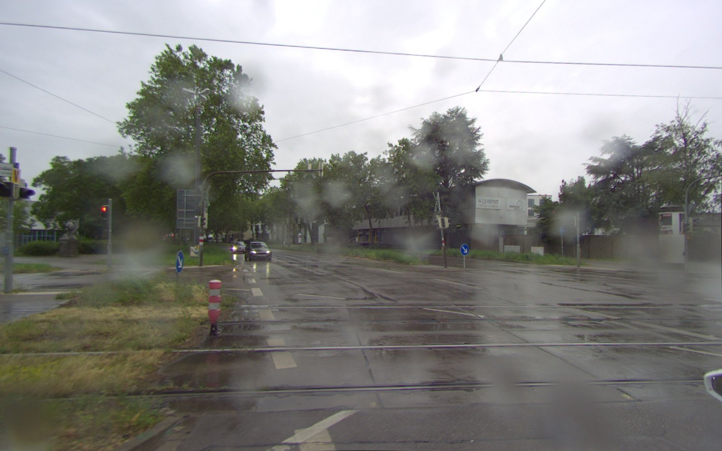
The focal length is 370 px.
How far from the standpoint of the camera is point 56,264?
61.2ft

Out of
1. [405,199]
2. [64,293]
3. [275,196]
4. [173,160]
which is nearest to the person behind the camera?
[64,293]

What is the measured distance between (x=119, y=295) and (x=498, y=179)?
48.3 m

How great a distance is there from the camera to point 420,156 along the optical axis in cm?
4751

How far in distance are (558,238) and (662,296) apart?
30600mm

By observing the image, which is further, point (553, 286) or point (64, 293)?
point (553, 286)

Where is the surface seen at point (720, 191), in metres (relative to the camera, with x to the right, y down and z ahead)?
(27.92, -2.81, 28.99)

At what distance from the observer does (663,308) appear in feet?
27.3

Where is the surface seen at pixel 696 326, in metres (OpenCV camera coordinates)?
(5.98, 1.69, 6.64)

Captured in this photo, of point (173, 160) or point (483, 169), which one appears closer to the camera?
point (173, 160)

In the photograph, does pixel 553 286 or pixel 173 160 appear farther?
pixel 173 160

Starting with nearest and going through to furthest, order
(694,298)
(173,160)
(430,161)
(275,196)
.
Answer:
(694,298) → (173,160) → (430,161) → (275,196)

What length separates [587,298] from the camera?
31.5 feet

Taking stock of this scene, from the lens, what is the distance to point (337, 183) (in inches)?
1976

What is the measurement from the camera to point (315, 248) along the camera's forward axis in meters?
46.4

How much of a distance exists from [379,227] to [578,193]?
4226 centimetres

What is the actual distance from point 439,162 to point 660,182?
2217 centimetres

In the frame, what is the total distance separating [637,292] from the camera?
35.2 feet

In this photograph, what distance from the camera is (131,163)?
32.5 meters

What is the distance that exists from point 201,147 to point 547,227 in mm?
33786

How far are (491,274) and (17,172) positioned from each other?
15.7 meters

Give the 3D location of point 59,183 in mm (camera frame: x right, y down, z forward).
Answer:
(-40288, -5743, 48957)

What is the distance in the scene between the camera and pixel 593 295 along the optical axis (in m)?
10.1
